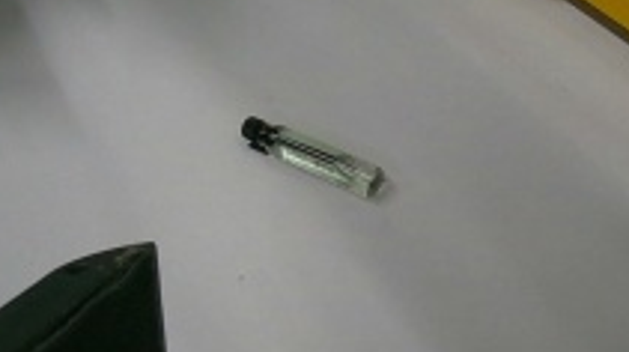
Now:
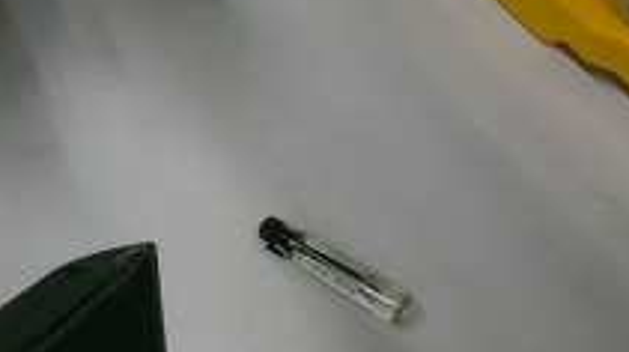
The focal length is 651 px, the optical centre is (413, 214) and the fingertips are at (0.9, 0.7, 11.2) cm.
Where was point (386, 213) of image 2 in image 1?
[357, 110]
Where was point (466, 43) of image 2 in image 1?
out of view
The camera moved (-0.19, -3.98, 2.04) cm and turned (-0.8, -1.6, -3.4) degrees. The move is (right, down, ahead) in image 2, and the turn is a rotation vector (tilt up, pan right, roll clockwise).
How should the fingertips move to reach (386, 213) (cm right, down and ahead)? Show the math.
In image 1: (357, 110)
Lens distortion: small
With the camera's turn undone = (357, 110) rotated by (0.8, 1.6, 3.4) degrees = (382, 98)
Shift in y = 98 - 213 = -115 px
Pixels from centre = 98 - 214 = -116 px
Depth = (focal length · move down - pixels from centre · move ahead) / shift = (651 · (-3.98) - (-116) · 2.04) / (-115) = (-2590.98 - (-236.64)) / (-115) = -2354.34 / (-115) = 20.5 cm
Right of the camera = (x - centre x) · depth / focal length = (386 - 413) · 20.5 / 651 = -0.9 cm
Down from the camera = (y - centre y) · depth / focal length = (213 - 214) · 20.5 / 651 = 0.0 cm
From the fingertips = (right, down, depth) - fingertips = (-0.9, 0.0, 20.5) - (0.9, 0.7, 11.2) = (-1.8, -0.7, 9.3) cm
Would the fingertips close on that exact spot? no
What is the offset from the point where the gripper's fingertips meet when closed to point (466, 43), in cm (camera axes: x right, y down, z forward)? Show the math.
In image 1: out of view, so can't triangulate
Estimated depth ≈ 25.5 cm
Right of the camera = (x - centre x) · depth / focal length = (466 - 413) · 25.5 / 651 = 2.1 cm
Down from the camera = (y - centre y) · depth / focal length = (43 - 214) · 25.5 / 651 = -6.7 cm
From the fingertips = (right, down, depth) - fingertips = (2.1, -6.7, 25.5) - (0.9, 0.7, 11.2) = (1.2, -7.4, 14.3) cm
Would the fingertips close on that exact spot? no
